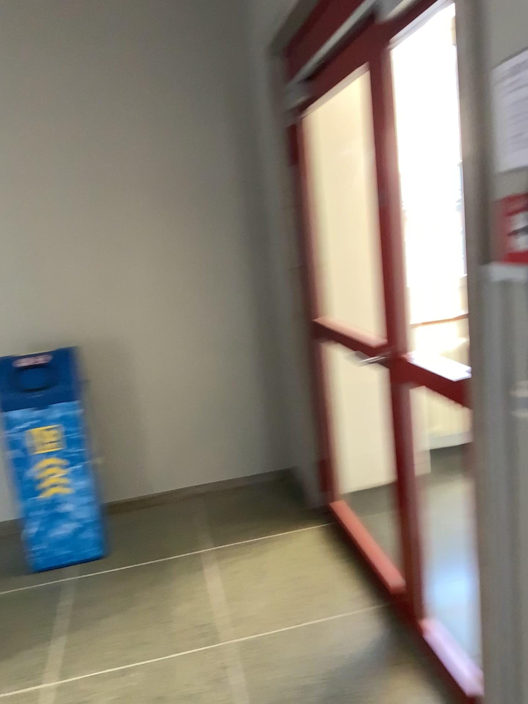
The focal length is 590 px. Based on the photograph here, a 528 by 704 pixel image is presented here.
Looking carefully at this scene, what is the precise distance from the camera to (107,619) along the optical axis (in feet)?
8.20

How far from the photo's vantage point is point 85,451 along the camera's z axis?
293 cm

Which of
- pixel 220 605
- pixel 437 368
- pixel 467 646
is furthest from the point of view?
pixel 220 605

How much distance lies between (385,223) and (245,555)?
1779 mm

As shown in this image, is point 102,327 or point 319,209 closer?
point 319,209

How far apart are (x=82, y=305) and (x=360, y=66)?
201 cm

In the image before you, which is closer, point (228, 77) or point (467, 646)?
point (467, 646)

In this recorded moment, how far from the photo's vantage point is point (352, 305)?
324 cm

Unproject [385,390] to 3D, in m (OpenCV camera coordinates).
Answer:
(0.70, 0.24, 3.43)

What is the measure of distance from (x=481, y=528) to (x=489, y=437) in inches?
9.6

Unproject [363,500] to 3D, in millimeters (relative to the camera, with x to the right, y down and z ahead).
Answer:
(554, 851, 3318)

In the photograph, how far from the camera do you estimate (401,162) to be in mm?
2191

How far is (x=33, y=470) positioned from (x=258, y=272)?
1.64 meters

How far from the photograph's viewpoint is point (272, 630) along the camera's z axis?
2316 millimetres

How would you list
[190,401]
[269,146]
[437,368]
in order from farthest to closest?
[190,401] > [269,146] > [437,368]

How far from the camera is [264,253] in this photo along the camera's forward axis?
3.49m

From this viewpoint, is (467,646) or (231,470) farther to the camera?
(231,470)

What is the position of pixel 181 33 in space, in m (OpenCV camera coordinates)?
(-0.45, -1.71, 3.17)

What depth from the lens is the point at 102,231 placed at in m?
3.27

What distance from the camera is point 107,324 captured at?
337 centimetres

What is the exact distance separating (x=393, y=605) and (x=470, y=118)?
1.89 meters

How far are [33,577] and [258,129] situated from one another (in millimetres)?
2669

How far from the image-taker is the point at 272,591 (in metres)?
2.56
